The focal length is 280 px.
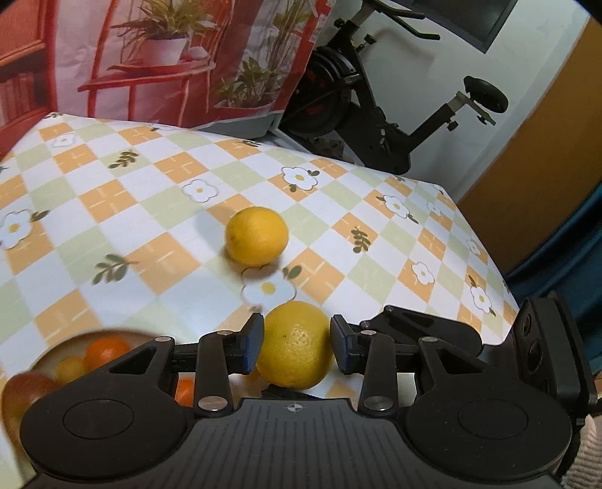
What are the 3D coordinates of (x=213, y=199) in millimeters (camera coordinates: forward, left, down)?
(316, 95, -64)

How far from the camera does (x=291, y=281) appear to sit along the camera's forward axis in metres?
0.285

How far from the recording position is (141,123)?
37.1cm

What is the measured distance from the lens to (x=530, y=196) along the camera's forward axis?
64.0 cm

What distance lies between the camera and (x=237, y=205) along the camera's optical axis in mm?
324

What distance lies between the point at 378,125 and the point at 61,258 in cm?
111.2

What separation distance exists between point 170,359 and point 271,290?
7.22 inches

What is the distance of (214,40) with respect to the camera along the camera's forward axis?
64.7cm

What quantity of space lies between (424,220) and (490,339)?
23.9cm

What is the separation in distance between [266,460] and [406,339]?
16.8 centimetres

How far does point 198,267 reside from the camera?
0.836 ft

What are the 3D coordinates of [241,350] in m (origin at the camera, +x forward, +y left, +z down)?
(0.103, 0.021, 0.037)

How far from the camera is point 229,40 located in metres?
0.688

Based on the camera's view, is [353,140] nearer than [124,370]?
No

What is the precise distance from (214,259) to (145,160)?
179 mm

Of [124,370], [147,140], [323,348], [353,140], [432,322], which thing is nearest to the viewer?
[124,370]

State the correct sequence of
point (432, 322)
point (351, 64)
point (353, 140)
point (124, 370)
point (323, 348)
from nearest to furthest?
point (124, 370) < point (323, 348) < point (432, 322) < point (351, 64) < point (353, 140)

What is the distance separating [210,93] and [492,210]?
1.019 meters

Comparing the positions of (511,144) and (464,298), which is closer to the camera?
(464,298)

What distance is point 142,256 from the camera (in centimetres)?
23.8

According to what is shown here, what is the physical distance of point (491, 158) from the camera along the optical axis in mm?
1095

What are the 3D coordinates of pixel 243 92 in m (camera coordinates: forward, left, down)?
(0.940, 0.200, -0.620)

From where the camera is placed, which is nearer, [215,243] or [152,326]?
[152,326]
